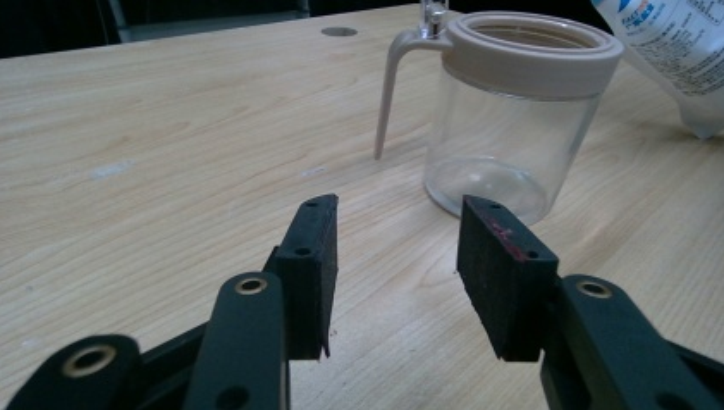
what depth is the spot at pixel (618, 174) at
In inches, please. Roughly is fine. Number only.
10
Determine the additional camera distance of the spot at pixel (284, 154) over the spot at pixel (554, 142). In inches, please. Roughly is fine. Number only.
3
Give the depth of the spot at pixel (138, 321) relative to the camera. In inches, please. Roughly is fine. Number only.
6
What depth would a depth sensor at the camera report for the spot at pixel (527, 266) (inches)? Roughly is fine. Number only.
3
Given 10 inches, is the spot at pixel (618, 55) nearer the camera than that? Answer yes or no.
Yes
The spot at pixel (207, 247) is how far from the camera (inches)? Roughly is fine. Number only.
7
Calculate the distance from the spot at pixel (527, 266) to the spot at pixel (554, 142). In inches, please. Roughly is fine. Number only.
5
